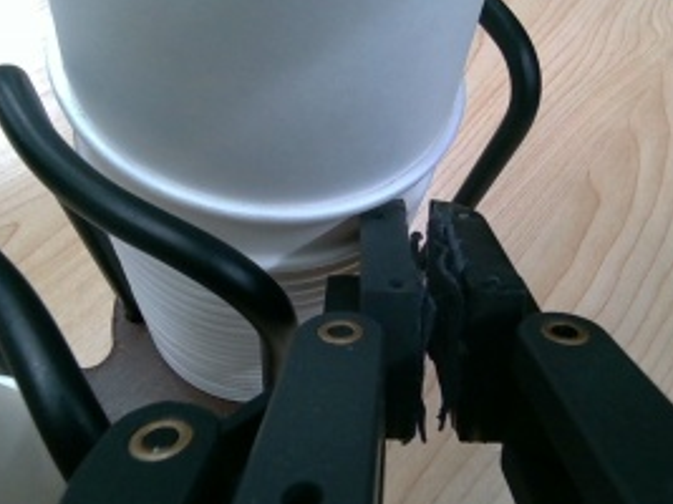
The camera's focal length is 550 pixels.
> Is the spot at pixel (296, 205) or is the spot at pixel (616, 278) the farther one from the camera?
the spot at pixel (616, 278)
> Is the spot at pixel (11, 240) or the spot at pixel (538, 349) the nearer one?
the spot at pixel (538, 349)
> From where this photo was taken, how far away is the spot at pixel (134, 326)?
19 centimetres
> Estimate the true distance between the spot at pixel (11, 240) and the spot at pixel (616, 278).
25 centimetres
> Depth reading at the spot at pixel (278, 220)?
8 centimetres
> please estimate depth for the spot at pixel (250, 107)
7 centimetres
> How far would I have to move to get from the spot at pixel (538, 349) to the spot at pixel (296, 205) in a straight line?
4 centimetres
